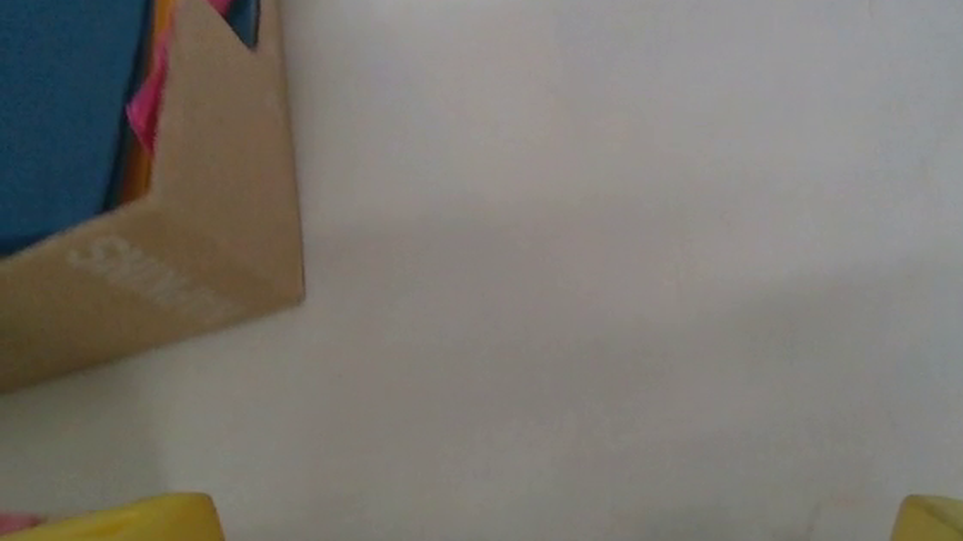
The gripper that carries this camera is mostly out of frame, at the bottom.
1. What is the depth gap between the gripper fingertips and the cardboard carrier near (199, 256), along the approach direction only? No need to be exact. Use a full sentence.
Depth-wise, along the approach, the cardboard carrier near (199, 256) lies in front of the fingers by 3 in.
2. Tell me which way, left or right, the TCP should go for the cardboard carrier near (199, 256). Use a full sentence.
In this image, the cardboard carrier near (199, 256) sits on the gripper's left.
